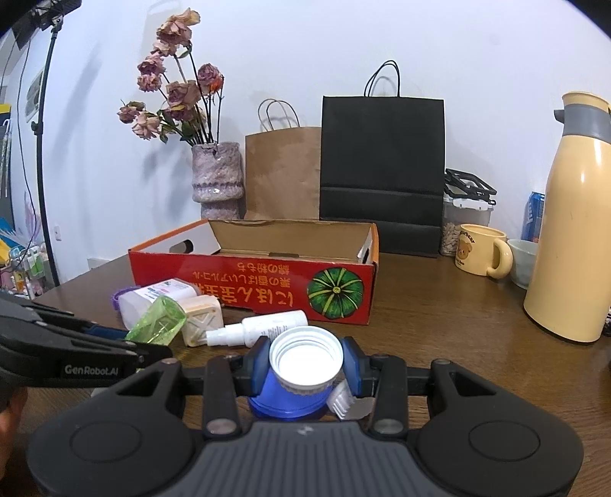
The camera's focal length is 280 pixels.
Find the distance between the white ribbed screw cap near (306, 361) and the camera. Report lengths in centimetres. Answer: 13.6 centimetres.
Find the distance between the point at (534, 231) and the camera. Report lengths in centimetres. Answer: 50.6 centimetres.
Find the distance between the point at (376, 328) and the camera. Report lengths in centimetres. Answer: 30.0 centimetres.
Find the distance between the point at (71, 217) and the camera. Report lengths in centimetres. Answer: 106.7 centimetres.
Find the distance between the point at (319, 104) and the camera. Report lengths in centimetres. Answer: 60.9 centimetres.
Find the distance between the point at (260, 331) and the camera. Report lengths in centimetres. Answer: 25.6 centimetres.
